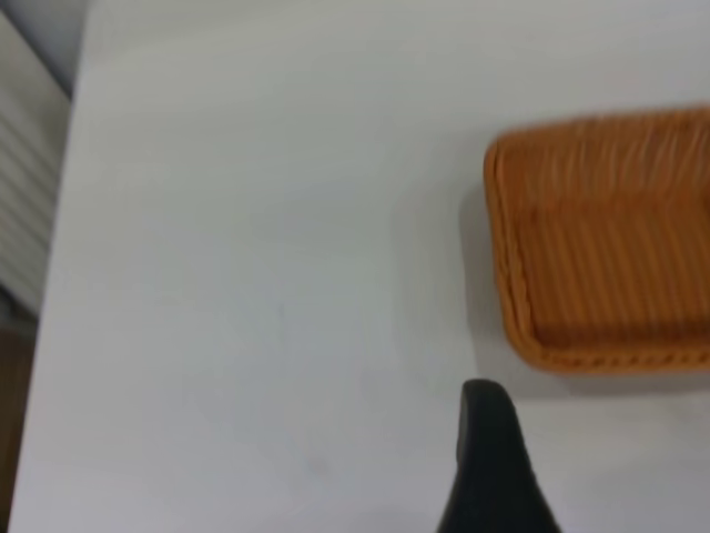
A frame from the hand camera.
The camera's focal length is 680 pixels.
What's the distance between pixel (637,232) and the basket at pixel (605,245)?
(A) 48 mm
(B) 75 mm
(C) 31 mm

(C) 31 mm

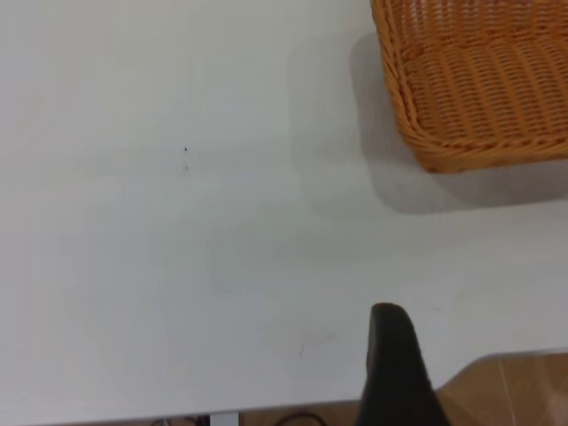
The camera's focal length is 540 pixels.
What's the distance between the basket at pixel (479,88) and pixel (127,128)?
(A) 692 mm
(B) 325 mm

(B) 325 mm

